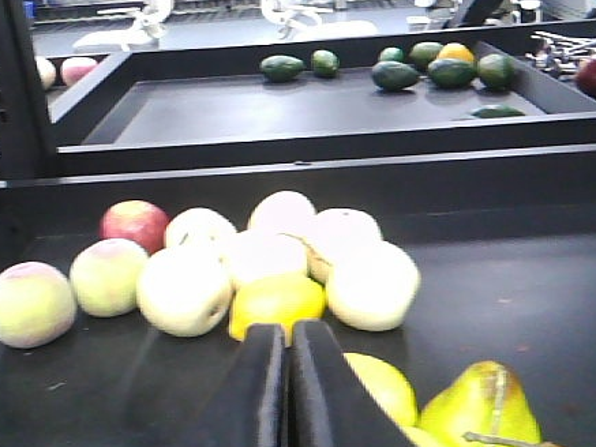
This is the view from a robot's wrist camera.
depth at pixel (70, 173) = 0.926m
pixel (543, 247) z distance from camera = 0.745m
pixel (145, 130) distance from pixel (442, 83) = 0.597m
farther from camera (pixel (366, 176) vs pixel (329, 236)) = Pixel (366, 176)
